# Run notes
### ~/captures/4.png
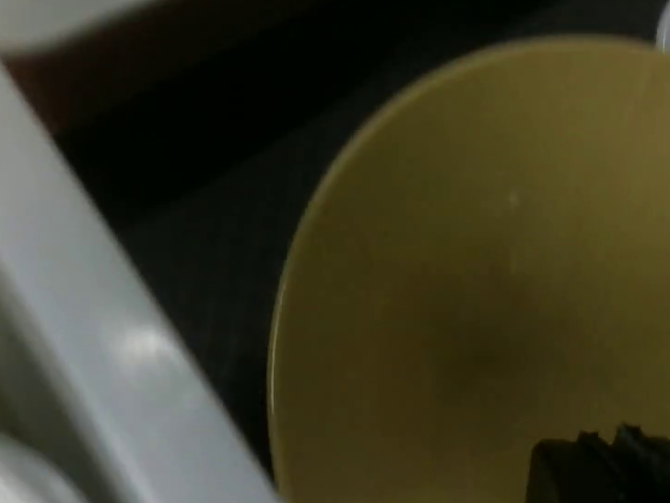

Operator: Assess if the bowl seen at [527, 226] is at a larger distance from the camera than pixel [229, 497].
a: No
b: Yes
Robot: b
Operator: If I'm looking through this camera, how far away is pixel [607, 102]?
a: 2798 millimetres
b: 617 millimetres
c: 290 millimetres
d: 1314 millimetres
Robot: c
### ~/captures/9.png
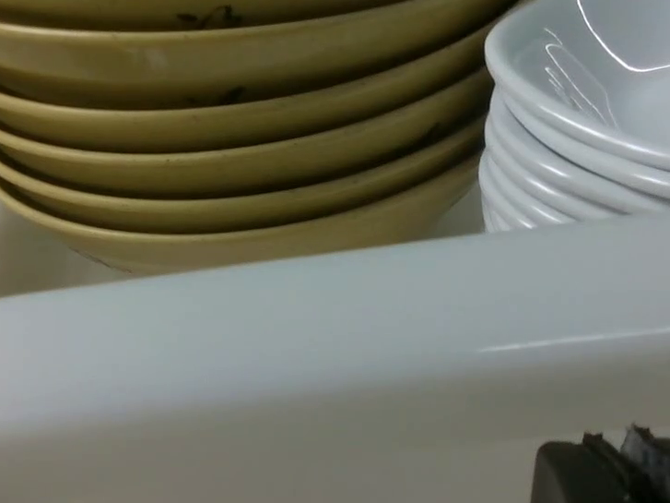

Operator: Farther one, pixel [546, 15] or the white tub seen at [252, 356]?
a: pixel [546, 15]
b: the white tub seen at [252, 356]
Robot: a
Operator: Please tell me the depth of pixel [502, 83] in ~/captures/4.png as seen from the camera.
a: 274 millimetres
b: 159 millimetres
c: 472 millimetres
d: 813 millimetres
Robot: a
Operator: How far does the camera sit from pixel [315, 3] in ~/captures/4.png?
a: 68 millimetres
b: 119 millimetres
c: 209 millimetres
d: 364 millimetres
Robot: d
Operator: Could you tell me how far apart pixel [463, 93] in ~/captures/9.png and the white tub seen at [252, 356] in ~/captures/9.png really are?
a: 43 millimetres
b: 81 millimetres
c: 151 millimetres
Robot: c
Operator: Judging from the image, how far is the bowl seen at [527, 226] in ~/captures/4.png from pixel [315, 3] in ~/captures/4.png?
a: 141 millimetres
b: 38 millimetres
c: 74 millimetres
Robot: a
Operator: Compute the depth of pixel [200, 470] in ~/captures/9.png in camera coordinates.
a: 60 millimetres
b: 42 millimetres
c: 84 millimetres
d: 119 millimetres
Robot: d
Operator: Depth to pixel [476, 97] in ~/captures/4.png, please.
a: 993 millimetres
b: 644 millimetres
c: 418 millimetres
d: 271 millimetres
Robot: d
